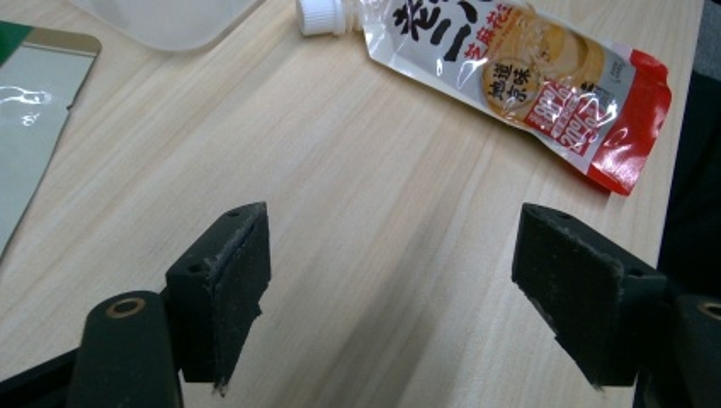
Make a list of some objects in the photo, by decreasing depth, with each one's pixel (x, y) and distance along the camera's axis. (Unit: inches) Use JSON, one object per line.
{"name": "red white squeeze pouch", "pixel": [601, 107], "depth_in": 6.3}
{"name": "green silver packet", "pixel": [43, 72], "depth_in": 5.7}

